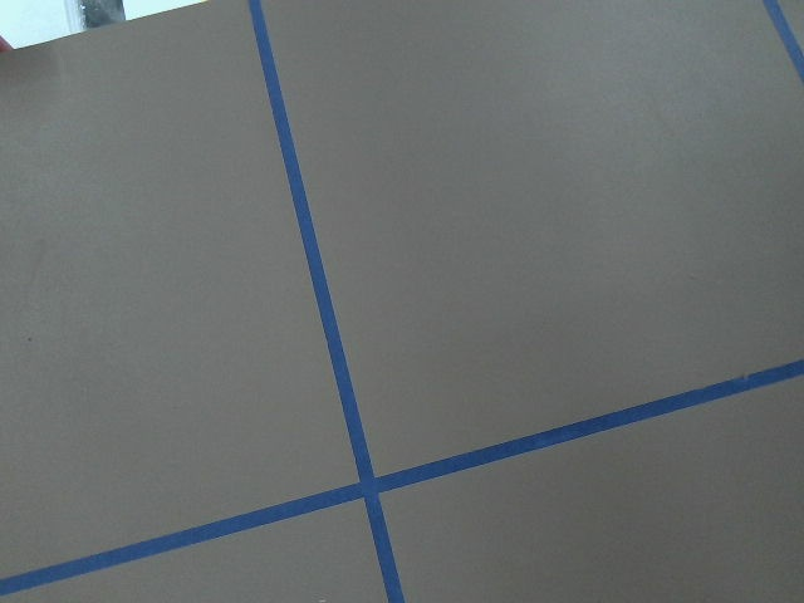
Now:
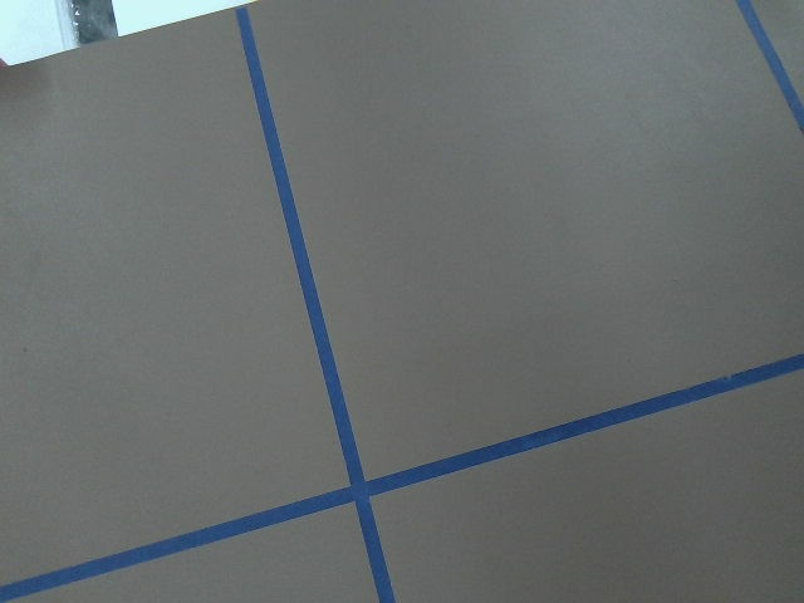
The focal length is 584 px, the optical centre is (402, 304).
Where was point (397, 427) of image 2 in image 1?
[407, 423]
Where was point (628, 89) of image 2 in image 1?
[647, 81]
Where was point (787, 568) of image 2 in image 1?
[801, 571]
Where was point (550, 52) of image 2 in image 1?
[568, 42]
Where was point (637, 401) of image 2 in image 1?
[652, 400]
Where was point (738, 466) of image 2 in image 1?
[753, 468]
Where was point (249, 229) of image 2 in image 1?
[258, 219]
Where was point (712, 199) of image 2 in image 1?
[732, 195]
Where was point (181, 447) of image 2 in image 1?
[188, 441]
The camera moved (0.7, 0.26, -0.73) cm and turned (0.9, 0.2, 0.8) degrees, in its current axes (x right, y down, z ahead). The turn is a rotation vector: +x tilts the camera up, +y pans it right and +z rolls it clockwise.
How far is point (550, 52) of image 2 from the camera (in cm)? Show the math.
Match in image 1: (568, 42)
Lens distortion: small
With the camera's turn undone = (568, 42) rotated by (-0.9, -0.2, -0.8) degrees = (561, 51)
Shift in x = 561 - 550 = 11 px
Pixels from centre = 561 - 402 = 159 px
Depth = (focal length * move right - pixels from centre * move ahead) / shift = (584 * 0.7 - 159 * (-0.73)) / 11 = (408.8 - (-116.07)) / 11 = 524.87 / 11 = 47.7 cm
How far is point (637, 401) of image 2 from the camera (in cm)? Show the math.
Match in image 1: (652, 400)
Lens distortion: small
With the camera's turn undone = (652, 400) rotated by (-0.9, -0.2, -0.8) degrees = (652, 406)
Shift in x = 652 - 637 = 15 px
Pixels from centre = 652 - 402 = 250 px
Depth = (focal length * move right - pixels from centre * move ahead) / shift = (584 * 0.7 - 250 * (-0.73)) / 15 = (408.8 - (-182.5)) / 15 = 591.3 / 15 = 39.4 cm
